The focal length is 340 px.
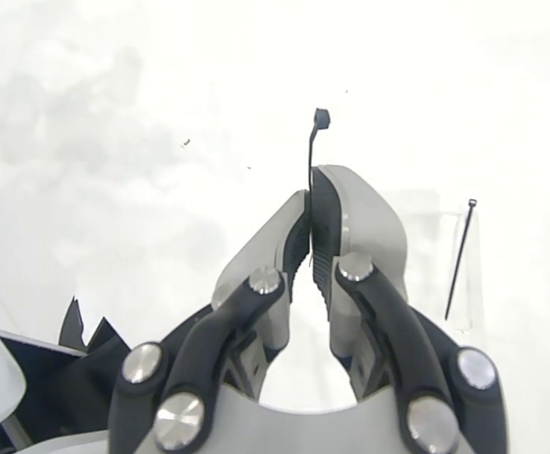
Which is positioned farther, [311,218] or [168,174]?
[168,174]

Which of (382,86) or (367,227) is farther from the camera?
(382,86)

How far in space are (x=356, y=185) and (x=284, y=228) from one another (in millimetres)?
27

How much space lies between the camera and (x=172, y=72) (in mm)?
337

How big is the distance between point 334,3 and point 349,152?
5.13 inches

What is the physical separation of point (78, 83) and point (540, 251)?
0.483 meters

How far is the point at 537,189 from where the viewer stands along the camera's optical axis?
208mm

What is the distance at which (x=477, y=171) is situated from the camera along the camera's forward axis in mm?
223

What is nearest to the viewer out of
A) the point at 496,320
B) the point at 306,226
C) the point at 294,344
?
the point at 306,226

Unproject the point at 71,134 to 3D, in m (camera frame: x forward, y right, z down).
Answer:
(0.402, -0.233, -0.111)

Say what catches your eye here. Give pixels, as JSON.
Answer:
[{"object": "black zip tie", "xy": [322, 117]}]

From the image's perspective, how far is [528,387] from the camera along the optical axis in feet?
0.726

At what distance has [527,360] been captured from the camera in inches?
8.68

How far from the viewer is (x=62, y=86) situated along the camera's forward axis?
0.404 meters

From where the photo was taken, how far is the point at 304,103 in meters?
0.277

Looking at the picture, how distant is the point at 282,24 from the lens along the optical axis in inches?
11.07

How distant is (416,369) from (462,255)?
20.1 cm

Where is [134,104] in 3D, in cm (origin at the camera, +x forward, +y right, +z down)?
(36.0, -14.9, -13.4)
